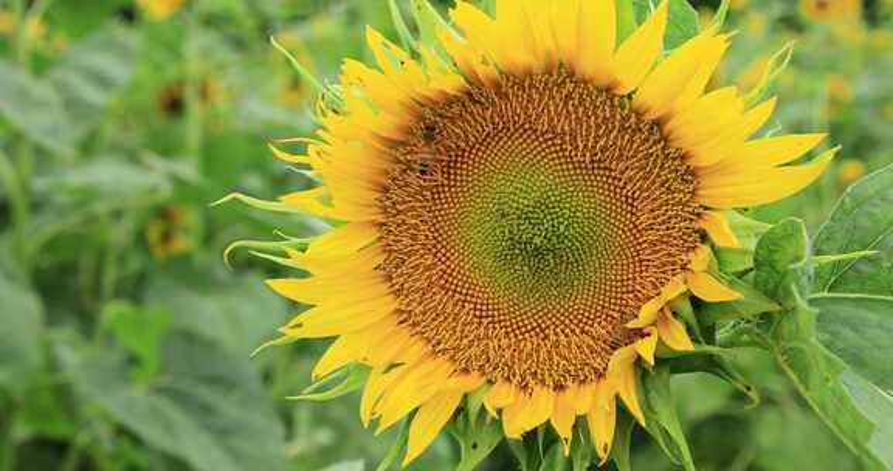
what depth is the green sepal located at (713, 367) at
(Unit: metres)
0.988 metres.
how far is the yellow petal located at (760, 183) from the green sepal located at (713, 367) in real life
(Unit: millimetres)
89 millimetres.
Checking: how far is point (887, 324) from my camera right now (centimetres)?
96.1 centimetres.
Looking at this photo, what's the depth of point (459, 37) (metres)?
1.005 metres.
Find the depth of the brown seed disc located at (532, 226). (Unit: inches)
41.2 inches.
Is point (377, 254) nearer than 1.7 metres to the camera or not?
Yes.
